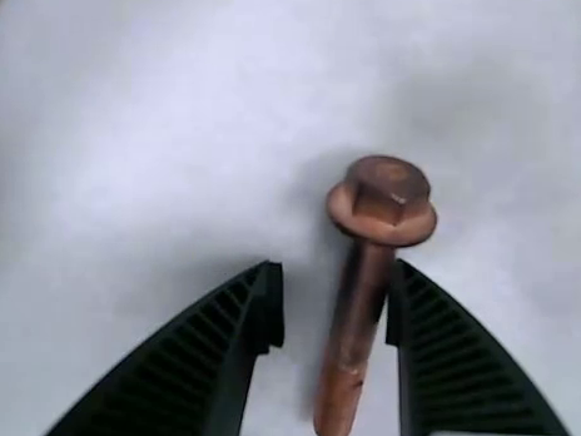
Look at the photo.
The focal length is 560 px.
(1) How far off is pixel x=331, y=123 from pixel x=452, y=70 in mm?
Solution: 26
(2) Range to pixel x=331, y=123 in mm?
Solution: 113
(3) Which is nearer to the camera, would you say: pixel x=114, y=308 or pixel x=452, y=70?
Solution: pixel x=452, y=70
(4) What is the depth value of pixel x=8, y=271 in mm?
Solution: 129
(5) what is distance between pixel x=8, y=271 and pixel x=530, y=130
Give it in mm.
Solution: 117
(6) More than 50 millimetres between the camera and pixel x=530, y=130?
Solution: yes
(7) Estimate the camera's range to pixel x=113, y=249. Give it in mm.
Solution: 127
